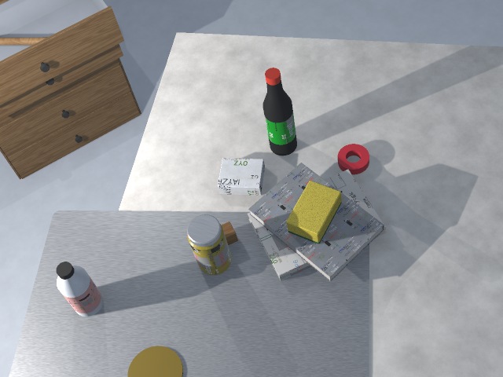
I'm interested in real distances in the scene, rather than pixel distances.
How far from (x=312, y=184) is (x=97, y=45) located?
110.3 cm

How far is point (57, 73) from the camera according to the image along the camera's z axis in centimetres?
227.8

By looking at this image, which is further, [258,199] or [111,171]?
[111,171]

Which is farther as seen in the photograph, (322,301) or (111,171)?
(111,171)

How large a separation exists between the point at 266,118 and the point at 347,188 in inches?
8.67

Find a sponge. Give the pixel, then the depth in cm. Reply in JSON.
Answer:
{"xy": [313, 212], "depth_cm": 142.5}

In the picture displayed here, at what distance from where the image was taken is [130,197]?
1.605 m

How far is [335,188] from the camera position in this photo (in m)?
1.495

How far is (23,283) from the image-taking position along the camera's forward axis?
8.511 ft

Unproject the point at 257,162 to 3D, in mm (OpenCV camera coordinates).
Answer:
(12, -54, 1575)

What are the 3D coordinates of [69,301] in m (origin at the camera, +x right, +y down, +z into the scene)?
(-0.343, 0.213, 1.405)

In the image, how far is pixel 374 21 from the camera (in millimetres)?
3069

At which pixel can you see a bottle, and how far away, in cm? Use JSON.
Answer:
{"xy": [78, 289], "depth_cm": 137.4}

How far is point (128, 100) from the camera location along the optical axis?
284.9cm

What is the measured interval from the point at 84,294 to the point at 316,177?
20.17 inches

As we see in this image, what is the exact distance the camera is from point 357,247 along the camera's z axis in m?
1.416

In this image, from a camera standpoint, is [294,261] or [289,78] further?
[289,78]

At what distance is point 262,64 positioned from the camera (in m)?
1.769

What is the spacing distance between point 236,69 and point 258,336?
0.679 meters
